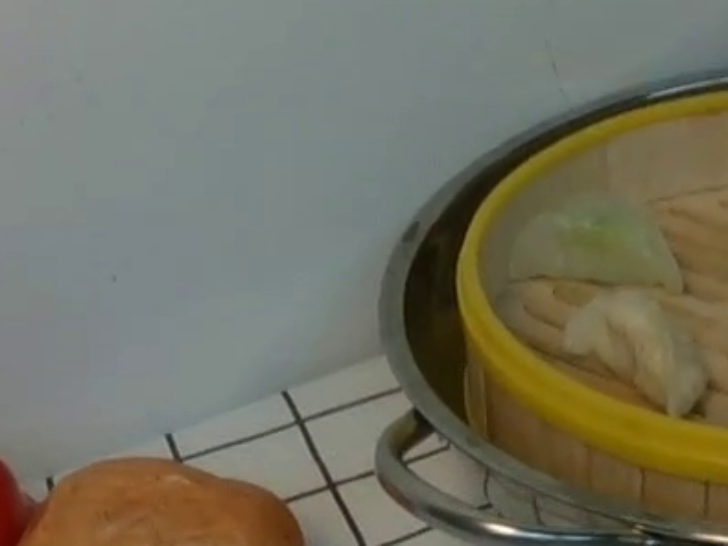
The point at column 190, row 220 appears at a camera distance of 0.60 m.
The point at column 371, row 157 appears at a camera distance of 0.62 m.
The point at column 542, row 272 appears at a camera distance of 0.57 m.
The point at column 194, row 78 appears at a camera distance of 0.58 m.
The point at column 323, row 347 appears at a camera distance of 0.65 m.
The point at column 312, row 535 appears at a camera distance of 0.57 m.
